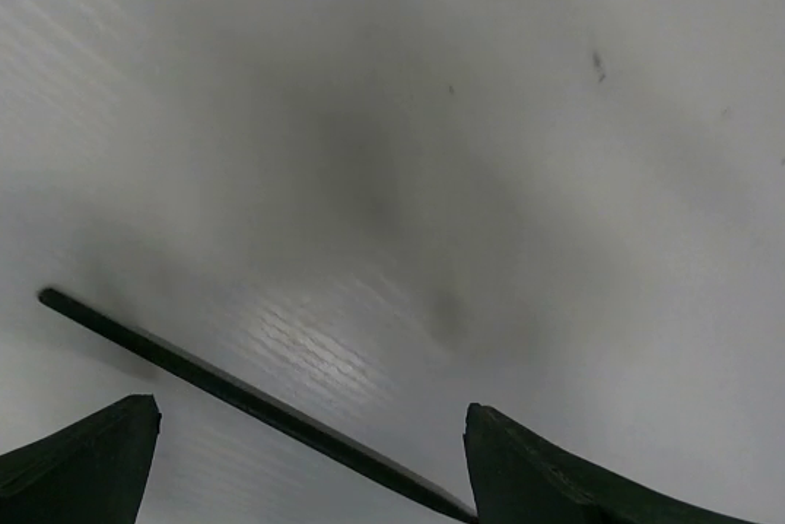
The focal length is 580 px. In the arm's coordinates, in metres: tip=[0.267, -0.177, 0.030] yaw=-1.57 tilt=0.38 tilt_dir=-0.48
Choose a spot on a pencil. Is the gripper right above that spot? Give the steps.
Pencil: pixel (258, 409)
Spot straight below the gripper: (297, 371)
Gap right in the picture ~ -0.012 m
Gap up in the picture ~ -0.012 m
Picture right, in the arm's axes = (cos(yaw), sin(yaw)) = (cos(-1.57), sin(-1.57)) = (0.001, -1.000)
Picture up, in the arm's axes = (-sin(yaw), cos(yaw)) = (1.000, 0.001)
Move = gap right * picture right + gap up * picture up = -0.012 * (0.001, -1.000) + (-0.012) * (1.000, 0.001) = (-0.012, 0.012) m
Goal = tip + move = (0.267, -0.177) + (-0.012, 0.012) = (0.255, -0.165) m
Length of the move = sqrt((-0.012)**2 + 0.012**2) = 0.017 m
Lined up (within 0.02 m)? 0.017 < 0.02, so yes
